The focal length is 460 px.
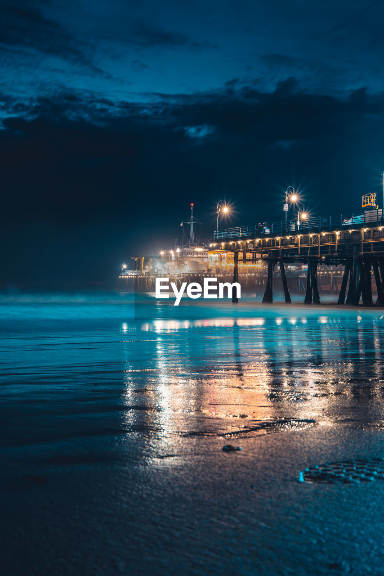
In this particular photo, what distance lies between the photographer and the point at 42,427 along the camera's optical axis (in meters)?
6.24

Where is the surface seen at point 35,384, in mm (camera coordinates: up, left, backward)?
(-1984, 3238, -9438)

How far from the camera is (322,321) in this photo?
95.7 feet

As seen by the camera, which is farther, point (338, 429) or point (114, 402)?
point (114, 402)

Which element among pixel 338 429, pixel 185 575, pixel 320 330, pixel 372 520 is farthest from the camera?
pixel 320 330

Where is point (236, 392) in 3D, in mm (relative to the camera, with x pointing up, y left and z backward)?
(-1966, -845, -8625)

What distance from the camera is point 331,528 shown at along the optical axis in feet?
11.6

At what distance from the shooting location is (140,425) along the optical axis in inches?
249

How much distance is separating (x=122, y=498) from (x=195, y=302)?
58919 millimetres

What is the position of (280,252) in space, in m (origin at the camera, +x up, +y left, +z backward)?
(4.28, -10.57, -54.62)

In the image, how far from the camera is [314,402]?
7805mm

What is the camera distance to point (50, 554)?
3164 mm

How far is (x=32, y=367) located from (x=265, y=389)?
19.9 ft

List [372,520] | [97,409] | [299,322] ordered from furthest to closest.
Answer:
[299,322] > [97,409] > [372,520]

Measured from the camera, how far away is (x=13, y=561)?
10.1ft

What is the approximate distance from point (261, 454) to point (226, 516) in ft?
4.99

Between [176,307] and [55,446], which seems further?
[176,307]

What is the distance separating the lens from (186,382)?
9.66 m

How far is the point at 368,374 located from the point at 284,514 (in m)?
7.77

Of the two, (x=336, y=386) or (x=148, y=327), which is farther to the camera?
(x=148, y=327)

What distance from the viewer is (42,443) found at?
5.54 meters

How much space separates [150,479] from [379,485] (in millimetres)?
2176

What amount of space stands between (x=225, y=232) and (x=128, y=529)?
60806 mm
